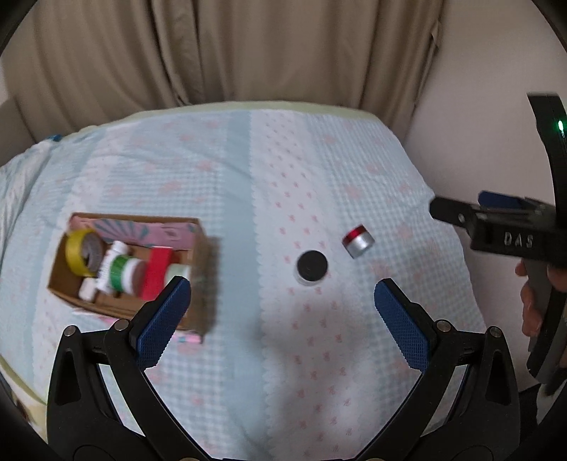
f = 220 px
Need depth of the red lid from the camera. Tell me briefly. Write null for anything that's not in the picture. Close to 0.40 meters.
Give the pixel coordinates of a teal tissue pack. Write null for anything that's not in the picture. null
From the viewpoint of this shot, is point (403, 91) under 0.3 meters away? Reply YES or NO. NO
How far is point (375, 266) from me, looking through this camera? Tell me briefly. Approximately 0.40 meters.
I want to know how far the red box near (156, 273) is from point (354, 94). Tell me briefly. Write null for anything that's not in the picture. Somewhere around 0.86 meters.
